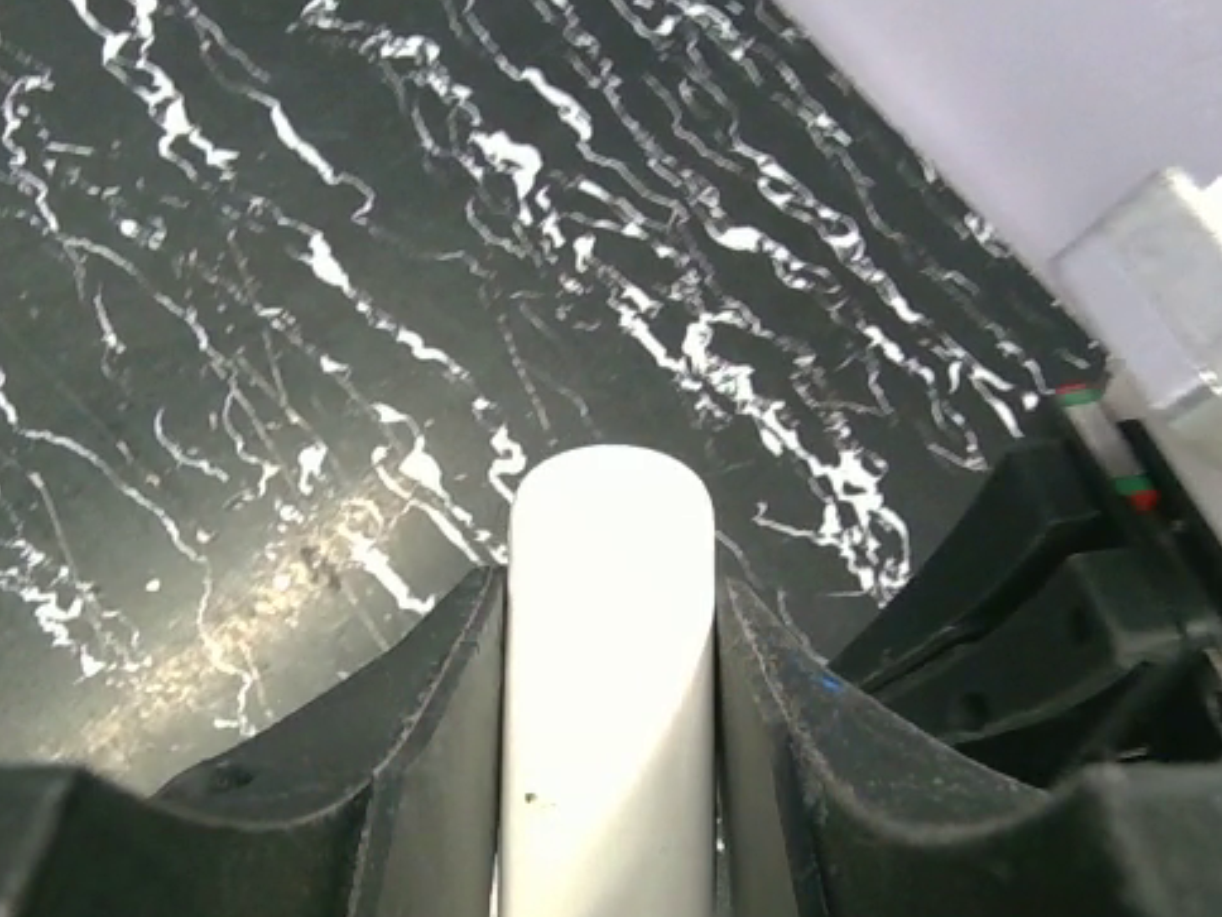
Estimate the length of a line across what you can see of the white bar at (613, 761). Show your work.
True size ≈ 2.6 cm
Edge pixels: (506, 761), (710, 761)
Size in the image = 710 - 506 = 204 px
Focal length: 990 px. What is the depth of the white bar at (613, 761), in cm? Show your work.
Distance from the camera = focal length × true size / size in the image = 990 × 2.6 / 204 = 12.6 cm
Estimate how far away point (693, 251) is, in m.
0.561
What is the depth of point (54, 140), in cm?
43.4
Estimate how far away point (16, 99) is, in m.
0.433
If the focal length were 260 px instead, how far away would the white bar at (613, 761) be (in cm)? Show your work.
Distance from the camera = focal length × true size / size in the image = 260 × 2.6 / 204 = 3.3 cm
